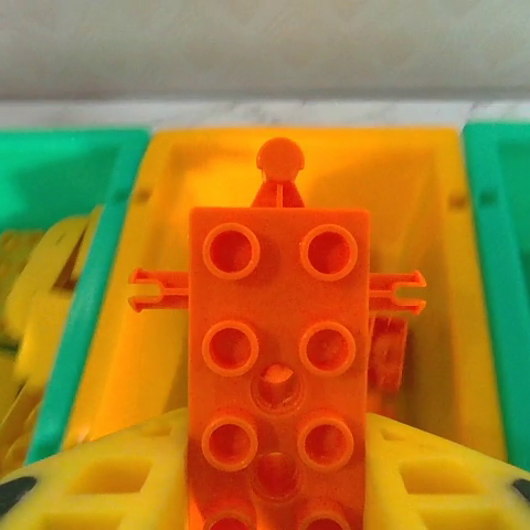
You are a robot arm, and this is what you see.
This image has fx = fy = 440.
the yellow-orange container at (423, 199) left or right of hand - Right.
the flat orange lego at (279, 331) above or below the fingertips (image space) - Above.
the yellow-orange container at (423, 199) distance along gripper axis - 10 cm.
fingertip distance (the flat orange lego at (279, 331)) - 3 cm.
